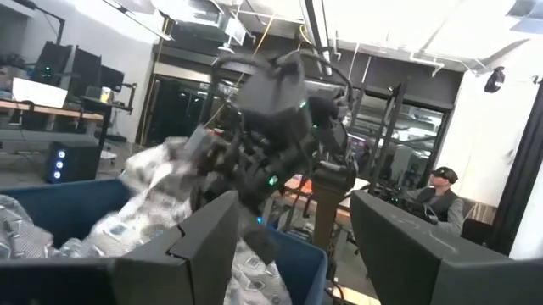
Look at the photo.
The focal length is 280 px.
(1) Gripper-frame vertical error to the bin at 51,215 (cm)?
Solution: The up/down offset of the bin at 51,215 from the tool axis, in the gripper's own frame, is 15.5 centimeters down.
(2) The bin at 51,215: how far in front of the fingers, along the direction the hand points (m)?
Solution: 0.231 meters ahead.
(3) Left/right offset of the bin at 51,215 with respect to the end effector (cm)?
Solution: For the bin at 51,215: 32.2 centimeters to the left.
